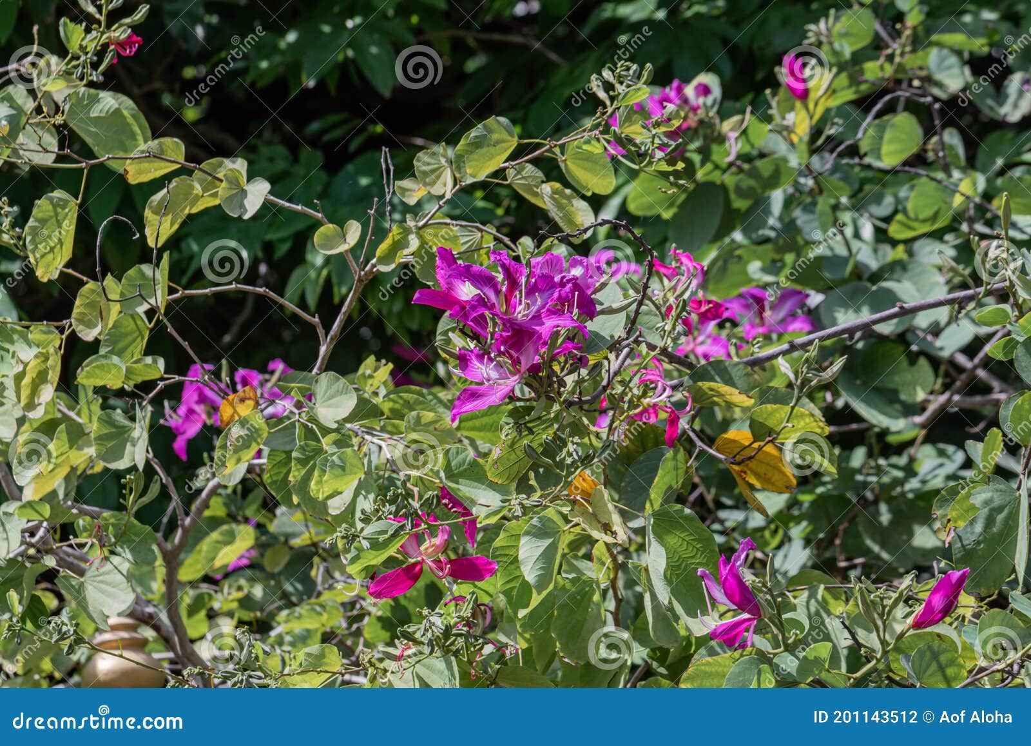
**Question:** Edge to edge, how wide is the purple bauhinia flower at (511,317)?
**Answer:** 130 mm wide.

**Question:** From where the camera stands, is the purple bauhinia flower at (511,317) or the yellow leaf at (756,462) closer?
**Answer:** The closer one is the purple bauhinia flower.

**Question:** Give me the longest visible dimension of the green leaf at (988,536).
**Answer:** Estimated 95 mm.

